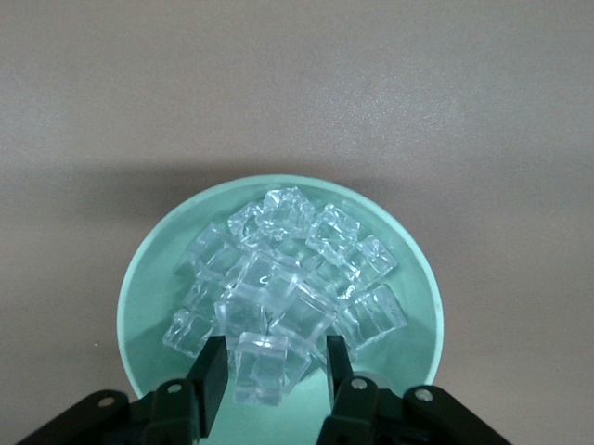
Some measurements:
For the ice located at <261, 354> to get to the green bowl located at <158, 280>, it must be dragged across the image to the left.
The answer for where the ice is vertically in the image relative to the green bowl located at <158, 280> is down.
